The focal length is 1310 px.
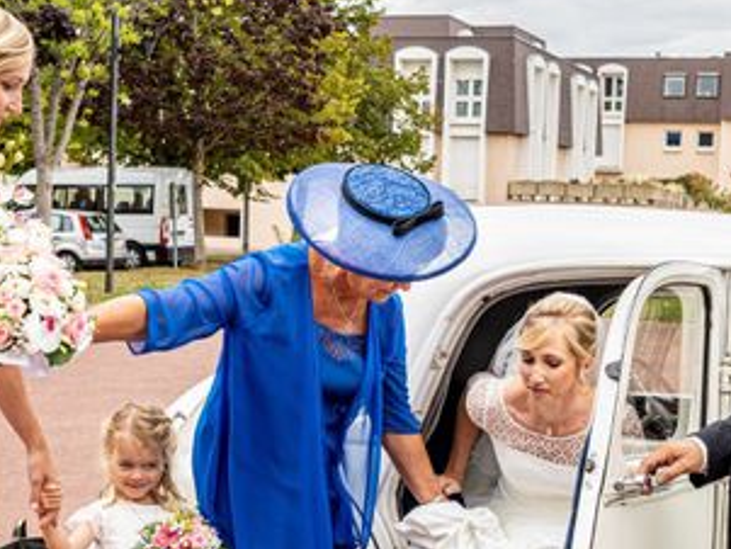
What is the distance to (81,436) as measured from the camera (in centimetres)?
1091

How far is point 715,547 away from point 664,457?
0.60m

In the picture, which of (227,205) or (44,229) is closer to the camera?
(44,229)

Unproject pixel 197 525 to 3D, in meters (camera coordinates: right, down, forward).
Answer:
(-0.48, 0.72, 3.77)

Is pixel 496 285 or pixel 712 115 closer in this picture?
pixel 496 285

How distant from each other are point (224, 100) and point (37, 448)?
103ft

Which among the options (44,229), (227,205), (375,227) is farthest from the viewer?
(227,205)

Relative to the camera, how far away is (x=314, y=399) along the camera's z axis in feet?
11.8

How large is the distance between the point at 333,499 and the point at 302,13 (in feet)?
105

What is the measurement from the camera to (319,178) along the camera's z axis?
3.79 metres

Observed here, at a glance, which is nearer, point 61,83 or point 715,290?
point 715,290

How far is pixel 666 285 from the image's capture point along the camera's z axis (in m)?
3.82

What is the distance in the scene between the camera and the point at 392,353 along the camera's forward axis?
156 inches

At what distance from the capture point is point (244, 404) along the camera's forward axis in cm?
361

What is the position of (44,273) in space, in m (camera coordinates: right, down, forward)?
(-0.68, 0.00, 2.90)

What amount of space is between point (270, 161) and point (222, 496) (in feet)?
109

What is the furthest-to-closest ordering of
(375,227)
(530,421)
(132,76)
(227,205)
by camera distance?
(227,205) > (132,76) > (530,421) > (375,227)

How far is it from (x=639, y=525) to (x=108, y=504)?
162 cm

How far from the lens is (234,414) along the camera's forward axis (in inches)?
143

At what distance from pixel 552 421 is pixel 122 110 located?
3058 cm

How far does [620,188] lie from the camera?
855 inches

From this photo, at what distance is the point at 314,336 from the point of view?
363 centimetres

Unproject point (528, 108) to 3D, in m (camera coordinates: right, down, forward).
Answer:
(7.71, -7.83, 62.32)
